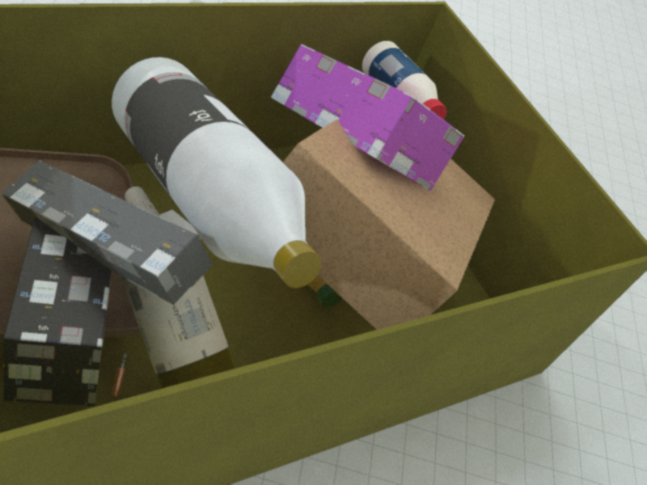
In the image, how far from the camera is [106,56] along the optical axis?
0.73m

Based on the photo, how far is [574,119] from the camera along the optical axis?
123.5 centimetres

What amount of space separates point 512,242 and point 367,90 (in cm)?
28.3

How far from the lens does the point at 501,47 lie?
1316 mm

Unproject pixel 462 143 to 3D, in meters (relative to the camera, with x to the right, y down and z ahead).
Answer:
(0.169, -0.121, 0.901)

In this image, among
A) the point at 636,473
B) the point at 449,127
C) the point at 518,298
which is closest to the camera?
the point at 518,298

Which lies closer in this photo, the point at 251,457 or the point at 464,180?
the point at 251,457

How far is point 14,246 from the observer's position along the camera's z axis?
66.1 cm

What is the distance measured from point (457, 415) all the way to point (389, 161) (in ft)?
0.96

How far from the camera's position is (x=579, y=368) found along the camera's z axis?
880mm

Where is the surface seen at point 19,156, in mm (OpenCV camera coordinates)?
(-294, -83, 713)

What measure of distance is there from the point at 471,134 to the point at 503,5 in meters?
0.65

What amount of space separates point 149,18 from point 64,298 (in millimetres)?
309

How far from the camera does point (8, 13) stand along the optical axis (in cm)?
64.9

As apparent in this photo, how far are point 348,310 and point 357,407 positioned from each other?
0.619ft

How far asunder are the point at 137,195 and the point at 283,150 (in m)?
0.32

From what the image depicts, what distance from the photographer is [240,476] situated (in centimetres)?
65.6

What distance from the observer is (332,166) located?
62.4cm

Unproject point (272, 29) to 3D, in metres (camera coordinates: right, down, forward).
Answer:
(-0.055, -0.230, 0.799)

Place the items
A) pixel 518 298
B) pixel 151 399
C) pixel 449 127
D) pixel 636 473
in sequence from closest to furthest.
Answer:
pixel 151 399
pixel 518 298
pixel 449 127
pixel 636 473

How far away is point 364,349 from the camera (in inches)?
21.48

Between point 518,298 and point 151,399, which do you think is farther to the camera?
point 518,298

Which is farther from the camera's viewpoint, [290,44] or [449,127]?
[290,44]
